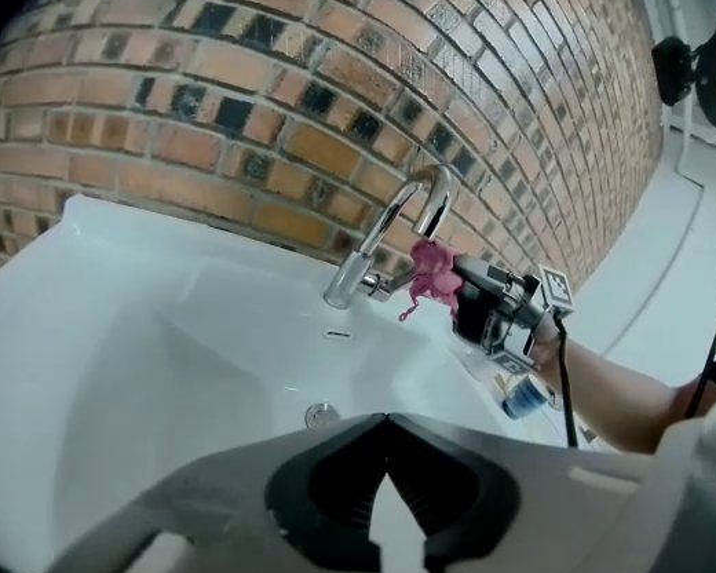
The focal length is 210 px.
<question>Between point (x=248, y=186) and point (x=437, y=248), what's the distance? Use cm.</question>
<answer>28.8</answer>
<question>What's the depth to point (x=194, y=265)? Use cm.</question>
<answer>26.7</answer>
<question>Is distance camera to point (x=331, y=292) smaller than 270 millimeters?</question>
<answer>No</answer>
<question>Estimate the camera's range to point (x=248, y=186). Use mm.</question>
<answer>283</answer>
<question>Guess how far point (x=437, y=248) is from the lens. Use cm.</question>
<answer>27.1</answer>
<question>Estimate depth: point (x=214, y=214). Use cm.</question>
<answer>28.9</answer>
